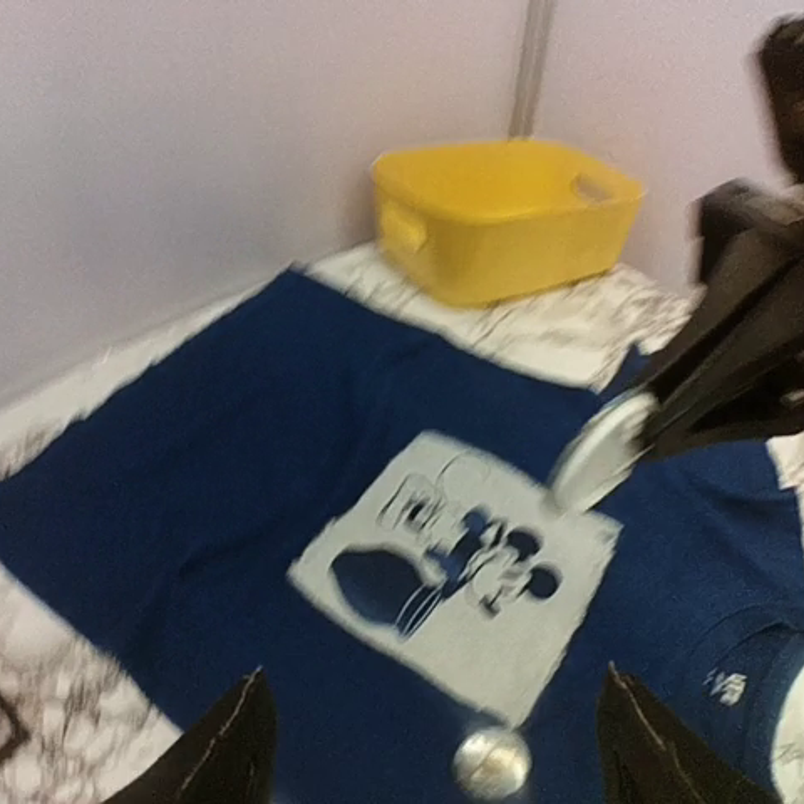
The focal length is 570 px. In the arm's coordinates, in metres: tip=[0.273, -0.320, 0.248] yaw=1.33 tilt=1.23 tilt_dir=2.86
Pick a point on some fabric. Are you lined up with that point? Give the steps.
Fabric: at (161, 523)
Going straight down, the gripper lands: below the image
Offset right in the image ≈ -0.174 m
Offset up in the image ≈ 0.186 m
Image right, in the arm's axes = (cos(yaw), sin(yaw)) = (cos(1.33), sin(1.33)) = (0.238, 0.971)
Image up, in the arm's axes = (-sin(yaw), cos(yaw)) = (-0.971, 0.238)
Move = offset right × image right + offset up × image up = -0.174 × (0.238, 0.971) + 0.186 × (-0.971, 0.238) = (-0.222, -0.125) m
Target = tip + move = (0.273, -0.320) + (-0.222, -0.125) = (0.051, -0.445) m
Length of the move = √((-0.222)² + (-0.125)²) = 0.255 m
Lined up (within 0.02 m)? 0.255 ≥ 0.02, so no
